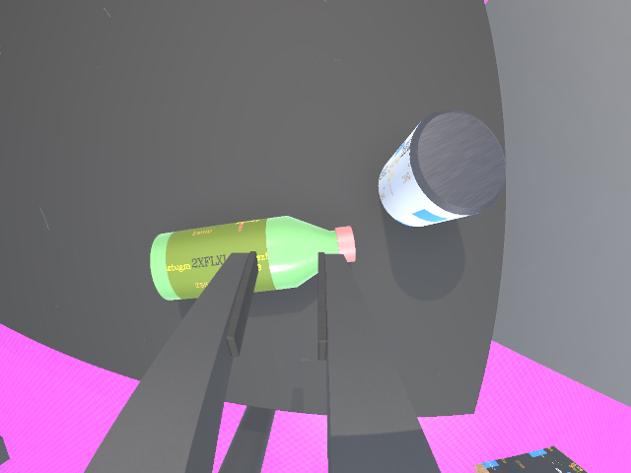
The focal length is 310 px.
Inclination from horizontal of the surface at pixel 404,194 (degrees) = 90
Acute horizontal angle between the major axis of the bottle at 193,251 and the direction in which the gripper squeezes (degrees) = 8
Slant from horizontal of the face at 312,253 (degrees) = 29
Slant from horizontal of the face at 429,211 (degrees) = 90
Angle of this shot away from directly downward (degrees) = 3
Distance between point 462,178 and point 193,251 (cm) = 20.2
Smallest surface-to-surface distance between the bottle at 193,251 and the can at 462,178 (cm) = 4.1
